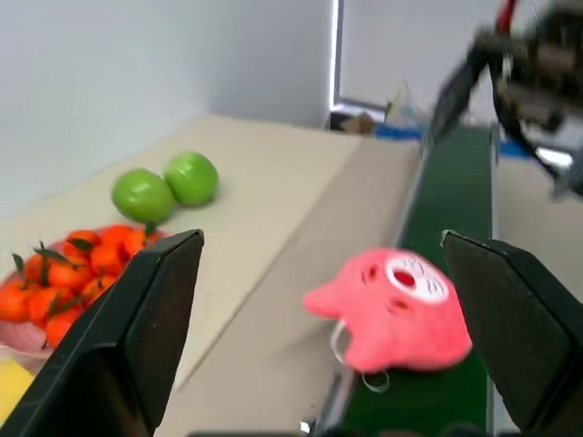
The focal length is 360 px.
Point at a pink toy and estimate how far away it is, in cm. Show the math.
Pixel: (393, 300)
Endpoints: (352, 258), (432, 369)
Apparent span = sqrt((432 - 352)**2 + (369 - 258)**2) = 137 px
Real span ~ 9.1 cm
Distance from the camera = focal length * real span / apparent span = 360 * 9.1 / 137 = 23.9 cm
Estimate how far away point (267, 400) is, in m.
0.282
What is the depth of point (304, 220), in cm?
48.0
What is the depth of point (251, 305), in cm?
36.3
